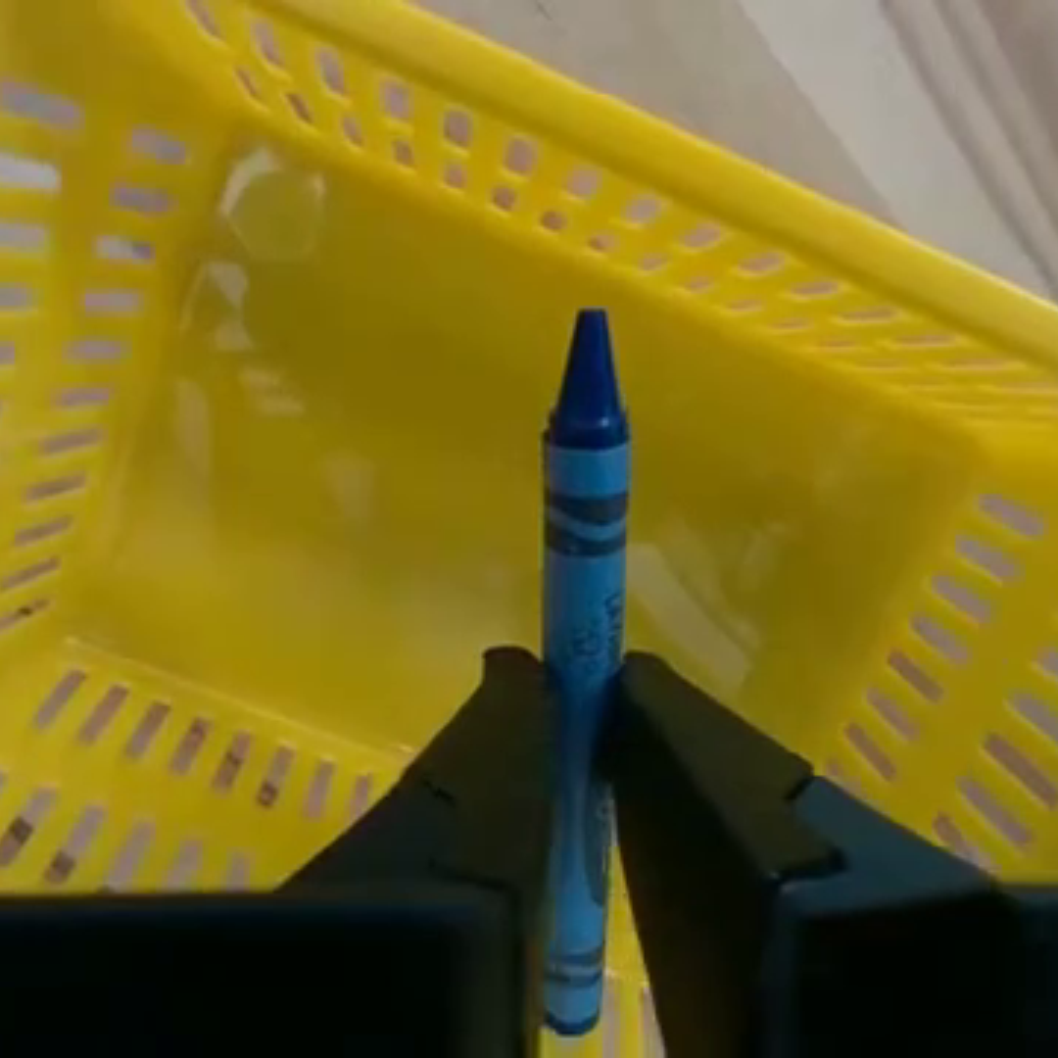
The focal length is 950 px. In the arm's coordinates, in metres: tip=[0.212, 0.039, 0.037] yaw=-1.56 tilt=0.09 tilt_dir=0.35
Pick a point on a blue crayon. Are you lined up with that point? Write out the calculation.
Blue crayon: pixel (586, 439)
Where the gripper would land: (578, 563)
Gap right in the picture: about -0.003 m
Gap up in the picture: about 0.032 m
Picture right, in the arm's axes = (cos(yaw), sin(yaw)) = (cos(-1.56), sin(-1.56)) = (0.011, -1.000)
Picture up, in the arm's axes = (-sin(yaw), cos(yaw)) = (1.000, 0.011)
Move = gap right * picture right + gap up * picture up = -0.003 * (0.011, -1.000) + 0.032 * (1.000, 0.011) = (0.032, 0.003) m
New position = tip + move = (0.212, 0.039) + (0.032, 0.003) = (0.244, 0.042) m
Length of the move = sqrt(0.032^2 + 0.003^2) = 0.032 m
Lined up (within 0.02 m)? 0.032 >= 0.02, so no
